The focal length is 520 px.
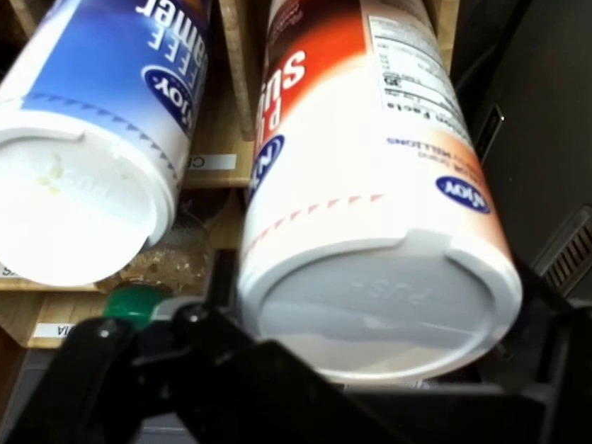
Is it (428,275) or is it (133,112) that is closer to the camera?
(428,275)

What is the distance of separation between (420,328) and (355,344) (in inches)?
0.72

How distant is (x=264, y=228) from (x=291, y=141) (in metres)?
0.03

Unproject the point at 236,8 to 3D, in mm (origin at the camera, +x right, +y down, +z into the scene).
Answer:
(-27, -99, 238)

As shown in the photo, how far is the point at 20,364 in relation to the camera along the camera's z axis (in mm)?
409

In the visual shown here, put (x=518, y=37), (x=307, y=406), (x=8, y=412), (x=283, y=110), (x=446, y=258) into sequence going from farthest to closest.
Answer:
1. (x=8, y=412)
2. (x=518, y=37)
3. (x=283, y=110)
4. (x=446, y=258)
5. (x=307, y=406)

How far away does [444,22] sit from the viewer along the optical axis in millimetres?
221

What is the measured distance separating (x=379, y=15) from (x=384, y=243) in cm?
10.3

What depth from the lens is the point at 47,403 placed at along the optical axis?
0.09m

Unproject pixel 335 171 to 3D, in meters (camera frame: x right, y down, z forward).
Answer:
(0.010, -0.013, 0.131)

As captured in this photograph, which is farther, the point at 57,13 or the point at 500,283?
the point at 57,13

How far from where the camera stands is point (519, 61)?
284 mm

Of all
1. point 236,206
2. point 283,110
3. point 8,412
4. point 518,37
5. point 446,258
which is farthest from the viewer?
point 8,412

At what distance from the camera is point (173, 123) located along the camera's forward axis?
0.19m

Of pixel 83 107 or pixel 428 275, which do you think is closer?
pixel 428 275

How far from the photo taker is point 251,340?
0.10 meters

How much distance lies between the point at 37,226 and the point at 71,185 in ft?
0.06

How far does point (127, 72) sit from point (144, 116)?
0.063 ft

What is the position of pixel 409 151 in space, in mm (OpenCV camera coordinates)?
(29, -18, 134)

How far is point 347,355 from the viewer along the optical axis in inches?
5.87

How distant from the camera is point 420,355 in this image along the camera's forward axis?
149 mm

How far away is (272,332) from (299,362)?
48 mm

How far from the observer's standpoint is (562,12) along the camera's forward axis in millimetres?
251
